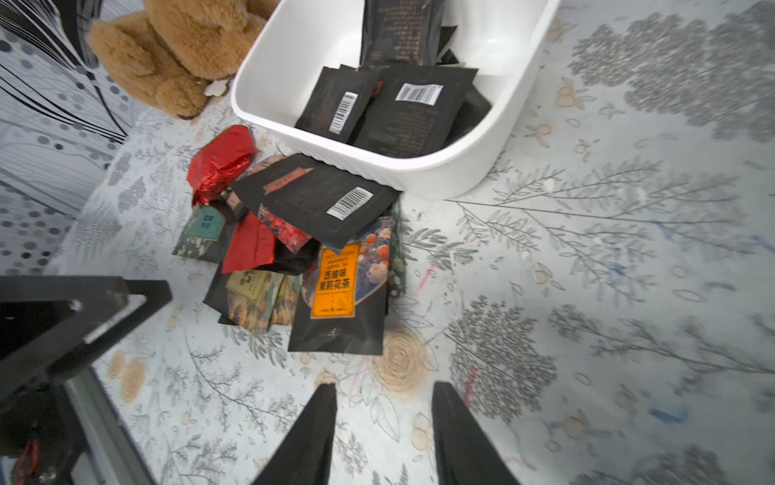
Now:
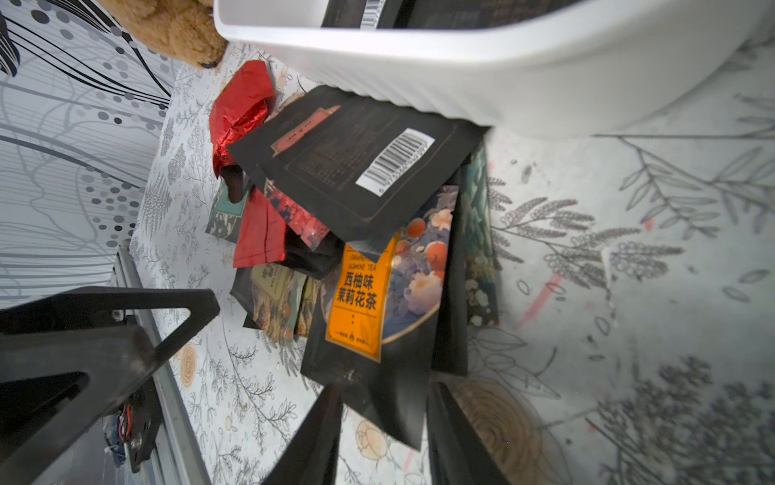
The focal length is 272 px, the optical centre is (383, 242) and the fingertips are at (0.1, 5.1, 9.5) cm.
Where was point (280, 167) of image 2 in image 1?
[272, 200]
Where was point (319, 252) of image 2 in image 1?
[298, 257]
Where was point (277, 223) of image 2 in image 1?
[267, 238]
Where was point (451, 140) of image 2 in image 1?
[382, 195]
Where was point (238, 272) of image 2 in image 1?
[213, 283]
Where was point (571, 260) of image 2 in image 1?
[438, 257]
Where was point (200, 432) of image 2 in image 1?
[146, 439]
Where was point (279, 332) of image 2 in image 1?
[255, 323]
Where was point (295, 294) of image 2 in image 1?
[271, 293]
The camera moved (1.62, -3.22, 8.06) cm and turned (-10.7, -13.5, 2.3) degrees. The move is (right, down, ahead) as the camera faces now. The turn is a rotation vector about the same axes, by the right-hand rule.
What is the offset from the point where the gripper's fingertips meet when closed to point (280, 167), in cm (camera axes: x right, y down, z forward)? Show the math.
In image 1: (272, 200)
Lens distortion: small
Without the rotation = (272, 200) rotated by (10.7, 13.5, -2.3) degrees = (336, 154)
Disparity in x = 336 − 280 = 56 px
Pixels from centre = 336 − 383 = -47 px
Depth = (focal length × move right − pixels from centre × move ahead) / disparity = (272 × 1.62 − (-47) × 8.06) / 56 = (440.64 − (-378.82)) / 56 = 819.46 / 56 = 14.6 cm
Right of the camera ≈ -5.6 cm
Down from the camera ≈ -3.7 cm
Offset = (right, down, depth) − fingertips = (-5.6, -3.7, 14.6) − (0.1, 5.1, 9.5) = (-5.7, -8.8, 5.1) cm
Between the fingers? no
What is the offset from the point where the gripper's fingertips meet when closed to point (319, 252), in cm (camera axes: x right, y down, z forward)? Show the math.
In image 1: (298, 257)
Lens distortion: small
Without the rotation = (298, 257) rotated by (10.7, 13.5, -2.3) degrees = (364, 208)
Disparity in x = 364 − 319 = 45 px
Pixels from centre = 364 − 383 = -19 px
Depth = (focal length × move right − pixels from centre × move ahead) / disparity = (272 × 1.62 − (-19) × 8.06) / 45 = (440.64 − (-153.14)) / 45 = 593.78 / 45 = 13.2 cm
Right of the camera = (x − centre x) × depth / focal length = (319 − 383) × 13.2 / 272 = -3.1 cm
Down from the camera = (y − centre y) × depth / focal length = (252 − 242) × 13.2 / 272 = 0.5 cm
Offset = (right, down, depth) − fingertips = (-3.1, 0.5, 13.2) − (0.1, 5.1, 9.5) = (-3.2, -4.6, 3.7) cm
Between the fingers? no
